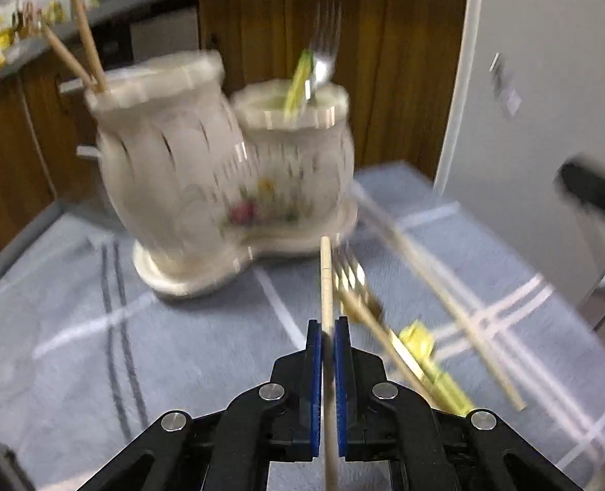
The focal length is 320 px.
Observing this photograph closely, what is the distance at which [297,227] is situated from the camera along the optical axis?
22.4cm

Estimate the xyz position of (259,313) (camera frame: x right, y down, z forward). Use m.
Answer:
(-0.031, 0.047, 0.218)

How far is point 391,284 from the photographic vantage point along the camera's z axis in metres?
0.232

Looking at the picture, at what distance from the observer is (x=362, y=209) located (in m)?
0.300

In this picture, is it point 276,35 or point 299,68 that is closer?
point 299,68

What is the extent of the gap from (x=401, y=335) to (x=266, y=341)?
89mm

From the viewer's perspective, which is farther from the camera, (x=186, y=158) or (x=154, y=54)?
(x=154, y=54)

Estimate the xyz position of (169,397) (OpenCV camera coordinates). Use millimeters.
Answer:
(-84, 93, 169)

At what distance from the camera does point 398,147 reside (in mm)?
462

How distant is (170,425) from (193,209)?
12.9 cm

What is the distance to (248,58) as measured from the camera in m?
0.459

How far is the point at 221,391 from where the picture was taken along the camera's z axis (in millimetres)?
173

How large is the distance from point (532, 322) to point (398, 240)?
13.5 cm

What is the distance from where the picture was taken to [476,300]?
214 millimetres

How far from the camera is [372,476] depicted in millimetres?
132

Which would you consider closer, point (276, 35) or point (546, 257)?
point (546, 257)

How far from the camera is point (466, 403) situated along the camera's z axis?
0.500 feet

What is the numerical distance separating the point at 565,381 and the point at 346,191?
0.217 metres

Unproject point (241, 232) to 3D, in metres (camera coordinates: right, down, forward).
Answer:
(-0.042, -0.009, 0.218)

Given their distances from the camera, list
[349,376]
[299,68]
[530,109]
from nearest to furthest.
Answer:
1. [349,376]
2. [299,68]
3. [530,109]

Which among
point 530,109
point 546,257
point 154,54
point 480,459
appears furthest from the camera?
point 154,54

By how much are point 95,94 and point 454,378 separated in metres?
0.267

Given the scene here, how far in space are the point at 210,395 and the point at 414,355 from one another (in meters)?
0.129
